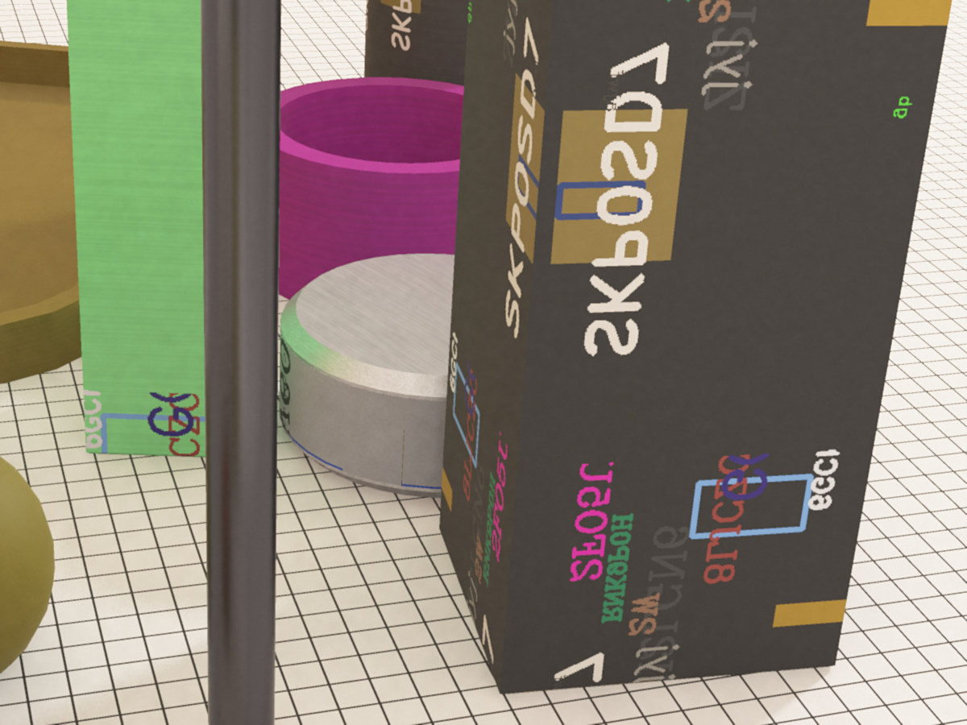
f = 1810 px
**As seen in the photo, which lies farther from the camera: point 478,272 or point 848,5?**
point 478,272

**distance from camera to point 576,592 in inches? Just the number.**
15.0

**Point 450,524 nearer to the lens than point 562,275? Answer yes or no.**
no

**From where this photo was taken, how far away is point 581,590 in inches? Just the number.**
15.0

